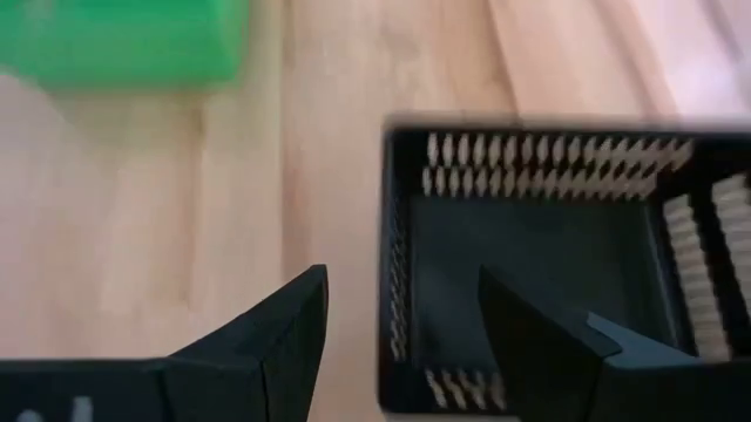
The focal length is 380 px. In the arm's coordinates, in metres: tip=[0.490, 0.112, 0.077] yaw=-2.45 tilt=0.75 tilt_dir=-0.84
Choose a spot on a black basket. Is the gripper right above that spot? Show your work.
Black basket: pixel (603, 212)
Going straight down, the gripper lands at: (402, 312)
Offset right in the picture: about 0.108 m
Offset up in the picture: about 0.052 m
Picture right, in the arm's axes = (cos(yaw), sin(yaw)) = (cos(-2.45), sin(-2.45)) = (-0.770, -0.638)
Picture up, in the arm's axes = (-sin(yaw), cos(yaw)) = (0.638, -0.770)
Move = offset right * picture right + offset up * picture up = 0.108 * (-0.770, -0.638) + 0.052 * (0.638, -0.770) = (-0.050, -0.109) m
Target = tip + move = (0.490, 0.112) + (-0.050, -0.109) = (0.440, 0.003) m
Length of the move = sqrt((-0.050)^2 + (-0.109)^2) = 0.120 m
Lined up (within 0.02 m)? 0.120 >= 0.02, so no
